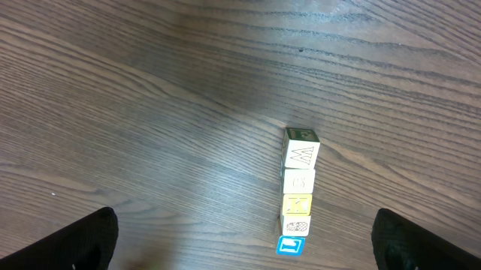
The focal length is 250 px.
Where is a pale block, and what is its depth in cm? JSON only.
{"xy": [301, 145], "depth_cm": 23.1}
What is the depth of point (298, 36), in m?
0.218
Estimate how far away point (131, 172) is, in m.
0.285
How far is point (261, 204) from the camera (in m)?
0.300
